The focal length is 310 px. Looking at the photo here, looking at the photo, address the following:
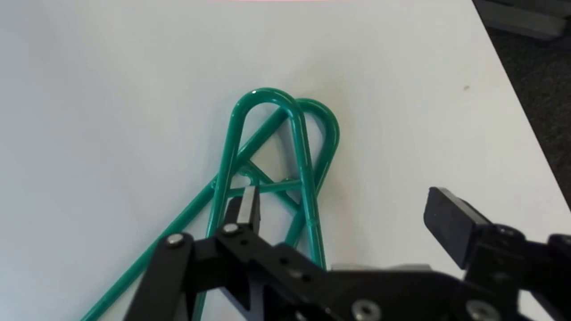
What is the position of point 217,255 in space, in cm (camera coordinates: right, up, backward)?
(-2.2, -3.4, -10.8)

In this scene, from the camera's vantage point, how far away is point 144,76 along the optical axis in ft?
0.683

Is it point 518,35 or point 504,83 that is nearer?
point 504,83

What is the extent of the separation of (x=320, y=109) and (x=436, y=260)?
12.9 cm

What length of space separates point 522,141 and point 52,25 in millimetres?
320

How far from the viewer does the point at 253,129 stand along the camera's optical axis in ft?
0.663

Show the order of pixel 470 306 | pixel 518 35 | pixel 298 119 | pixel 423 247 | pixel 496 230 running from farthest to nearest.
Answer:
pixel 518 35
pixel 423 247
pixel 298 119
pixel 496 230
pixel 470 306

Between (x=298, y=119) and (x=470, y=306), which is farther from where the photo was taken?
(x=298, y=119)

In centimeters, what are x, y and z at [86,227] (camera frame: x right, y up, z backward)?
(-14.5, -5.0, -22.8)

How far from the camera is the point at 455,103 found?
0.193 m

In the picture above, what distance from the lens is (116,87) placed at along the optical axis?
0.693ft

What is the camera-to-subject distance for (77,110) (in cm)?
21.6

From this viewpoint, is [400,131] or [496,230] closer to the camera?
[496,230]

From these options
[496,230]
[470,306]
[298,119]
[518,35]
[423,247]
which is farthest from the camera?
[518,35]

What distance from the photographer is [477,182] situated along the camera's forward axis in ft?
0.650

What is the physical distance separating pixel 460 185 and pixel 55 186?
28.4 centimetres

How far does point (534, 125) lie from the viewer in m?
0.898

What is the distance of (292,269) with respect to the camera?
0.087 metres

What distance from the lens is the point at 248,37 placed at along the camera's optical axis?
0.199 m

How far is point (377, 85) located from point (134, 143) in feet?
0.557

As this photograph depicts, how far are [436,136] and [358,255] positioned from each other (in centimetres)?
9.4

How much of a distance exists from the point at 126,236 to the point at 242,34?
16.7cm

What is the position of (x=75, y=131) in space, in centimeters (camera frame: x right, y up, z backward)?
(-14.7, 2.0, -21.8)
